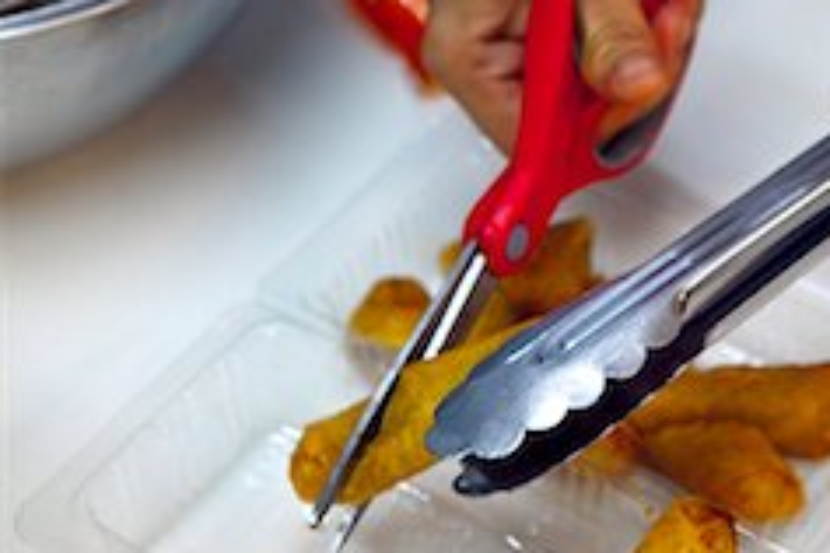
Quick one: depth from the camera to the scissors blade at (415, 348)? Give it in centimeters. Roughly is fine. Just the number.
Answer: 94
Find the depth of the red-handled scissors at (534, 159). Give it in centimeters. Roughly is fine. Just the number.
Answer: 97
